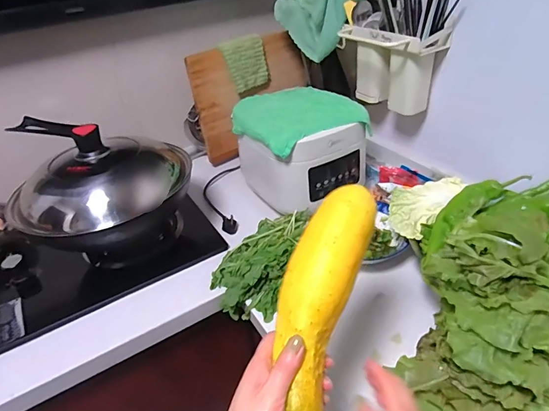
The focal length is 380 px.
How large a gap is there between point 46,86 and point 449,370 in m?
0.929

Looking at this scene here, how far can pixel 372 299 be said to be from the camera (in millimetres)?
630

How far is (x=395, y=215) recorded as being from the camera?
2.173 ft

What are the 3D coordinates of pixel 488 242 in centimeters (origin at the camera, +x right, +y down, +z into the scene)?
(26.2, 4.6, 46.9)

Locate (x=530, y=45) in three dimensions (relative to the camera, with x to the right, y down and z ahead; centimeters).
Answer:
(52.8, -33.1, 78.6)

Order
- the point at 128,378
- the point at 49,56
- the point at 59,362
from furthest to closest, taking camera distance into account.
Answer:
1. the point at 49,56
2. the point at 128,378
3. the point at 59,362

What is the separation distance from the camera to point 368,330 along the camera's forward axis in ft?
1.931

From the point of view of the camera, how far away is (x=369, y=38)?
30.32 inches

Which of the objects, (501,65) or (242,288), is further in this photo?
(501,65)

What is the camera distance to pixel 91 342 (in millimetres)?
607

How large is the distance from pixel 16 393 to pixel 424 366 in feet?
1.846

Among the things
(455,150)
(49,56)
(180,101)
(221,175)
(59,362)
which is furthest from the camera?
(180,101)

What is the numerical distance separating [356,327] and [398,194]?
9.25 inches

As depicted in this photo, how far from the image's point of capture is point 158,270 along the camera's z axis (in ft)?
2.542

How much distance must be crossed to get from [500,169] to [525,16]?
0.314 metres

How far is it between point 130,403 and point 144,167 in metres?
0.435

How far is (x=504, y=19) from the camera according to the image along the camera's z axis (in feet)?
2.615

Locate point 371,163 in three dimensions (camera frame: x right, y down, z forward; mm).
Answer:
(239, -105, 946)

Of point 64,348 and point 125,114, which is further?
point 125,114

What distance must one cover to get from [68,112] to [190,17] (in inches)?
14.73

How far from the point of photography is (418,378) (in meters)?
0.471

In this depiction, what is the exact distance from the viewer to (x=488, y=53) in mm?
821

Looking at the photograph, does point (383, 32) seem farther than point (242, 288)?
Yes
